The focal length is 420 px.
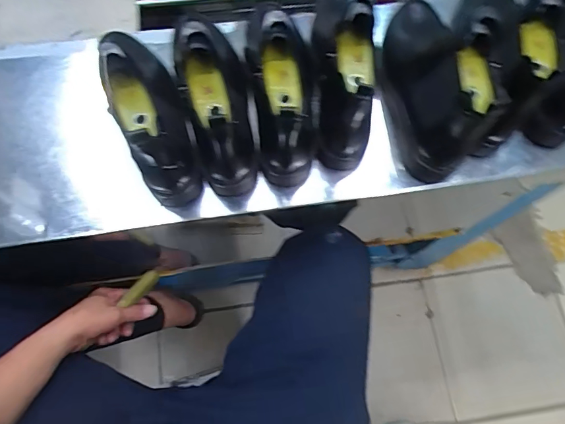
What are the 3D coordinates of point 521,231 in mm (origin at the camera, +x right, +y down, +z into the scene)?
(731, 61, 1271)

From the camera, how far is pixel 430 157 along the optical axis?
0.514m

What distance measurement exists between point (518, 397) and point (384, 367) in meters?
0.364

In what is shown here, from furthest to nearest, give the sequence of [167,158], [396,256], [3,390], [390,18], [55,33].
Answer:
[396,256]
[55,33]
[390,18]
[3,390]
[167,158]

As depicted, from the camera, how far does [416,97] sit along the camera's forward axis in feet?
1.655

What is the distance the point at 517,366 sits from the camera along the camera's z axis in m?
1.163

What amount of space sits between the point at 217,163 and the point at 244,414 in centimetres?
28.9

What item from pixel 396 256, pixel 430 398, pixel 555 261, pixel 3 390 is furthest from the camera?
pixel 555 261

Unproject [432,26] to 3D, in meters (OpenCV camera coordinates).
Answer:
(0.198, -0.245, 0.549)

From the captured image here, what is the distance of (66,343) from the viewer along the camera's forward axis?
56.2 centimetres

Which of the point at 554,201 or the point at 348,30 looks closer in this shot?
the point at 348,30

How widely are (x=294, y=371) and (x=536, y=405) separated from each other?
39.68 inches

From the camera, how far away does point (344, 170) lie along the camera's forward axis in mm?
545

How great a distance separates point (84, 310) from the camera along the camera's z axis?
59.0 centimetres

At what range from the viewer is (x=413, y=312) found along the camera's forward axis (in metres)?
1.232

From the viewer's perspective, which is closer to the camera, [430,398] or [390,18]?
[390,18]

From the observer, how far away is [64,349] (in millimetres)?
562

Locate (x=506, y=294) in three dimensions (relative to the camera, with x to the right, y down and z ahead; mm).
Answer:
(674, 248, 1248)

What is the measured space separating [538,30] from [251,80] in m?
0.341

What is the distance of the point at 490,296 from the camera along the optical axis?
1.247 meters

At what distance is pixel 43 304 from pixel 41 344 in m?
0.116

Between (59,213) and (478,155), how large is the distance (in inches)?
21.67
